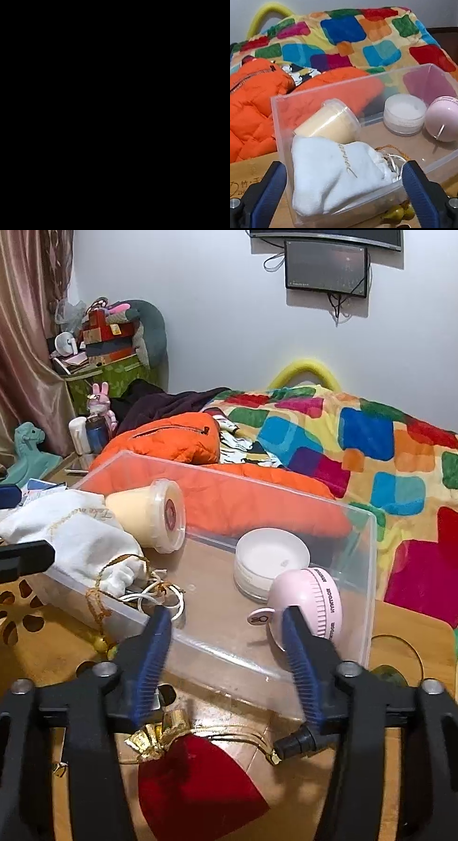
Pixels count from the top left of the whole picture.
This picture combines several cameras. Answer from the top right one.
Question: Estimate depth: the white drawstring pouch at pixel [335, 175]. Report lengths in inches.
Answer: 5 in or so.

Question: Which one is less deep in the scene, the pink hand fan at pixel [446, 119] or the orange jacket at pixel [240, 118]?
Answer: Going with the pink hand fan.

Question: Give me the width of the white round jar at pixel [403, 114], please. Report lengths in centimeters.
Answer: Just about 6 cm.

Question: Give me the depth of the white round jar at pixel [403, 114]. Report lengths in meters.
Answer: Its depth is about 0.26 m.

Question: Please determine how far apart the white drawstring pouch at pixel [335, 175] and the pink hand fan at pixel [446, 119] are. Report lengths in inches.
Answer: It's about 7 in.

